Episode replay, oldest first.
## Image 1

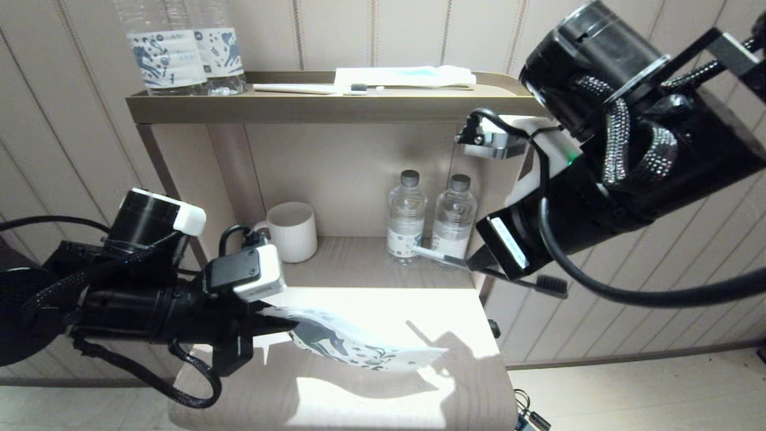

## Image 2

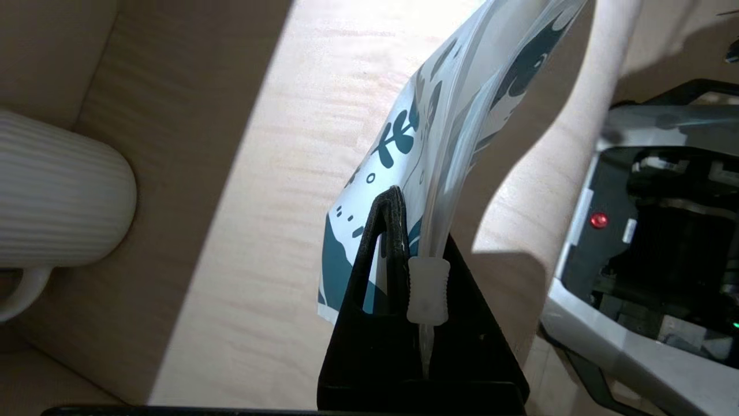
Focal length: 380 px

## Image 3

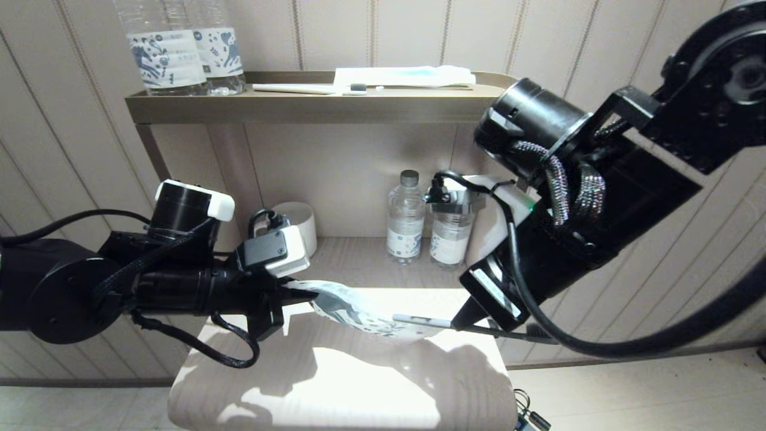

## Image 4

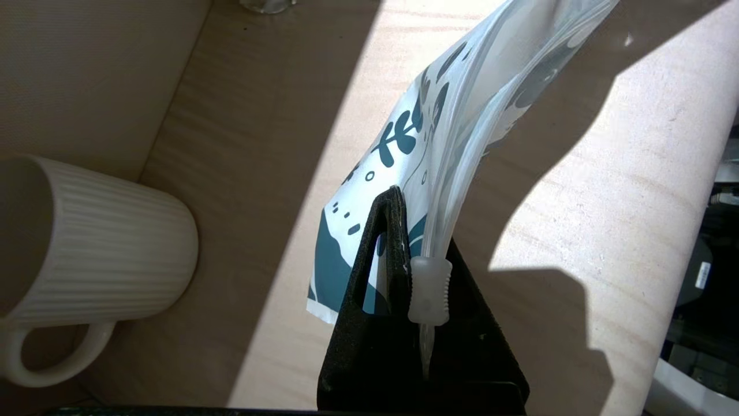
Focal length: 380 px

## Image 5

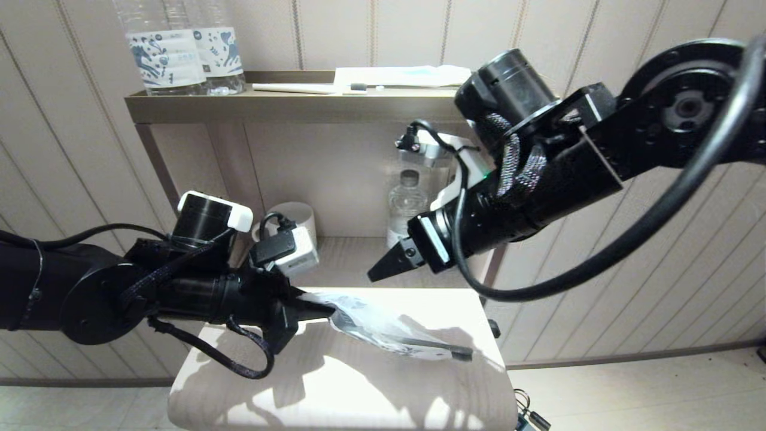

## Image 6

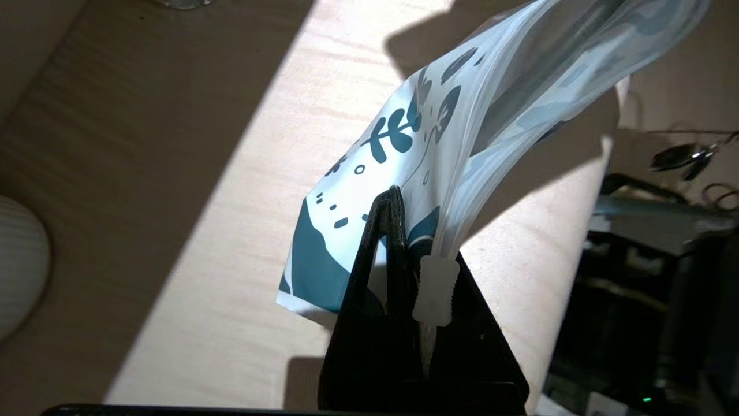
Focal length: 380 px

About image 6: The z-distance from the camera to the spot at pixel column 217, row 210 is 213 mm.
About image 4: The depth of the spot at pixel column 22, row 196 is 211 mm.
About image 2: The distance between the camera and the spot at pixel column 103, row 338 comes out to 261 mm.
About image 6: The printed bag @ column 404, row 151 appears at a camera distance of 130 mm.
